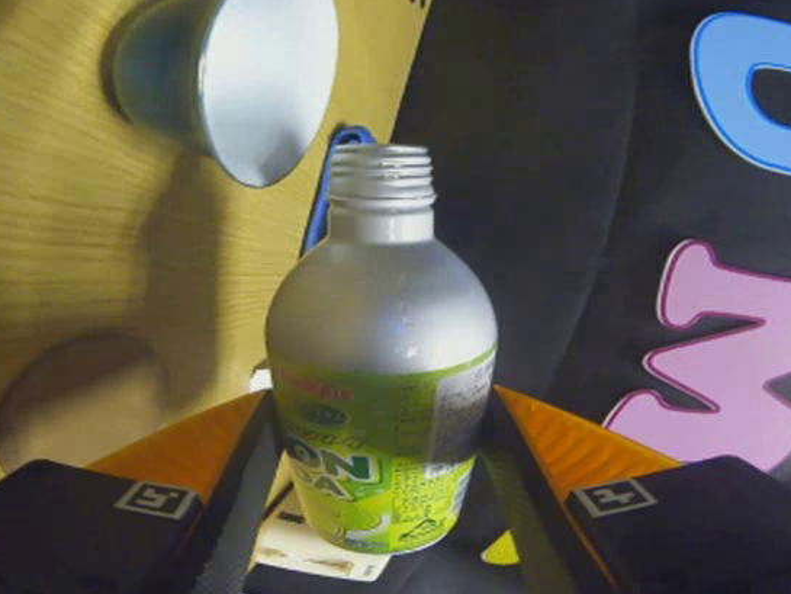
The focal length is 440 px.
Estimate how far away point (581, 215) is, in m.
0.441
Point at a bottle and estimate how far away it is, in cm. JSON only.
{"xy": [380, 312], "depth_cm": 10.5}
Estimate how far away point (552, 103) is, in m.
0.462
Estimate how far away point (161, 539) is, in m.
0.052
